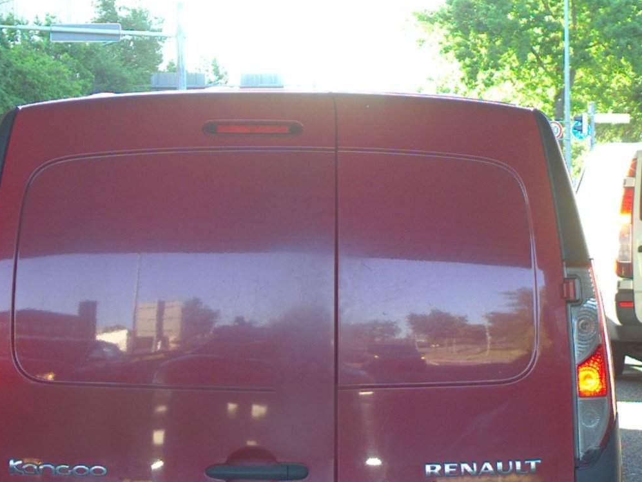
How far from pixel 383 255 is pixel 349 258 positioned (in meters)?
0.08

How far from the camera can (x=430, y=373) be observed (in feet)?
16.7

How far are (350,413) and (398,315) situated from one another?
0.82ft

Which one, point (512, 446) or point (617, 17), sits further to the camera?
point (617, 17)

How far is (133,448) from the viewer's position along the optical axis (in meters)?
5.09

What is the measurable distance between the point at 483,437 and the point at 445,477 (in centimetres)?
13

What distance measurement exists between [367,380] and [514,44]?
68.8 metres

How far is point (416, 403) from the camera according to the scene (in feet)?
16.7

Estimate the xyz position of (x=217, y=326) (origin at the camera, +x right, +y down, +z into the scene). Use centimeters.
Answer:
(-24, 20, 507)

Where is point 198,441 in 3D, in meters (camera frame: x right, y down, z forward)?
(-0.28, 0.46, 5.09)

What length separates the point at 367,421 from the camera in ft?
16.6

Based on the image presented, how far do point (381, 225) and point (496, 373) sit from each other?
1.41 ft

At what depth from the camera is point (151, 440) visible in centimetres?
511

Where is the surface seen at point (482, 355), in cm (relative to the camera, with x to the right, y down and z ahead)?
(38, 27, 514)

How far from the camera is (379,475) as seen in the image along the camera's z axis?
507 cm

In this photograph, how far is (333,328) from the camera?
5092mm

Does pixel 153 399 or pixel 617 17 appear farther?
pixel 617 17

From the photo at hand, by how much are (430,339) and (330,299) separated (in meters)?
0.25

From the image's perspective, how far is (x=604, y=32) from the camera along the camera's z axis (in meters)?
73.4

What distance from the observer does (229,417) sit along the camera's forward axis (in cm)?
503

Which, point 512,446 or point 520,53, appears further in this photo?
point 520,53
